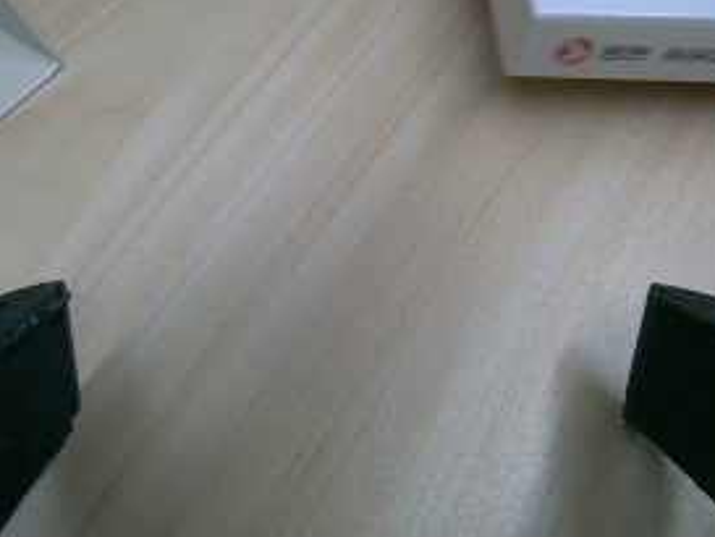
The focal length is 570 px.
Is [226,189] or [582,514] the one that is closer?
[582,514]

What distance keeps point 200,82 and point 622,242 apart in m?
0.095

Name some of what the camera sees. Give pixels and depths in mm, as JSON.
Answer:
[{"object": "white book", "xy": [663, 17], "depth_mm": 110}]

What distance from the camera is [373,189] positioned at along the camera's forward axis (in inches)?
4.59

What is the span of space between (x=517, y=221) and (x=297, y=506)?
0.222ft

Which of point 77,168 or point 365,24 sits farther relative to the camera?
point 365,24

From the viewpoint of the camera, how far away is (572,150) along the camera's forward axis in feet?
0.410

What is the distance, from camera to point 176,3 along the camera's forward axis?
0.136 metres

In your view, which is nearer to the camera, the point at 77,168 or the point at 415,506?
the point at 415,506

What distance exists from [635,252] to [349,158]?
59 millimetres

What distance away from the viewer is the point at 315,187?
0.116 m

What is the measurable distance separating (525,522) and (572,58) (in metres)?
0.087

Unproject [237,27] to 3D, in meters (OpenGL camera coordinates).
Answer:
(-0.029, 0.058, -0.134)

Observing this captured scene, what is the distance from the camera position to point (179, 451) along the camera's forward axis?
9.1cm

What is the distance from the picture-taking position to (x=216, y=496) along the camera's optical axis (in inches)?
3.48

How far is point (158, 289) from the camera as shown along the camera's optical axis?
10.3cm

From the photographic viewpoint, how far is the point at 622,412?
3.97 inches

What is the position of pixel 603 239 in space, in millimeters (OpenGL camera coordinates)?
(48, 6, -116)
